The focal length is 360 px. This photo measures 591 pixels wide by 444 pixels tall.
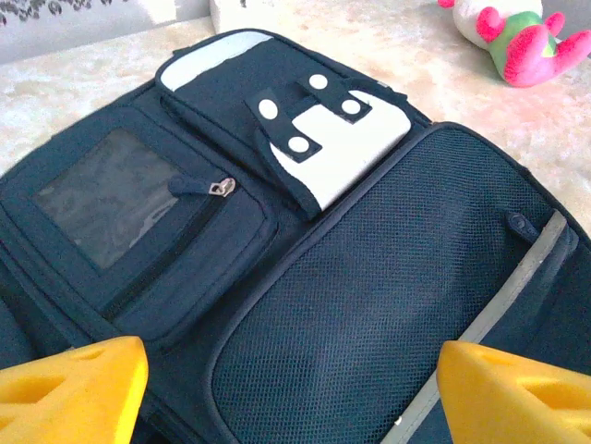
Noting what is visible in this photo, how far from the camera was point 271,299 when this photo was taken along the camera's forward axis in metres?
0.192

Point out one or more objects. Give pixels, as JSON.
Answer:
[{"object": "mesh pocket", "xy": [369, 296]}]

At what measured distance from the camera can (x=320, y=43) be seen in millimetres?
511

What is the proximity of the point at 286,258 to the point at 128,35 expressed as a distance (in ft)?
1.457

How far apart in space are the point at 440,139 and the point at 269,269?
0.145 metres

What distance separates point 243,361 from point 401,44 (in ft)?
1.692

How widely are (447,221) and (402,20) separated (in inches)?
18.95

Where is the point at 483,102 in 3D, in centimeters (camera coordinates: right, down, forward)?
(25.5, -16.1, 47.2)

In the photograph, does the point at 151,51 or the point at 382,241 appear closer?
the point at 382,241

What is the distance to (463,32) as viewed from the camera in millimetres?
526

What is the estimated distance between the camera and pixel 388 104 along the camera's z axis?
0.278 meters

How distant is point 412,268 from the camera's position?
0.200 m

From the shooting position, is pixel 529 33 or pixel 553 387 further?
pixel 529 33

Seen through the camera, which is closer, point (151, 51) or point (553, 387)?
point (553, 387)

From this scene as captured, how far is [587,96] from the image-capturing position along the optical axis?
0.501 meters

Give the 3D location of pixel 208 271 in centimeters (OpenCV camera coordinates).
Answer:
(-4.6, 2.6, 20.8)

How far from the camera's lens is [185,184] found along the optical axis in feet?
0.789

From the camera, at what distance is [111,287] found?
0.210m
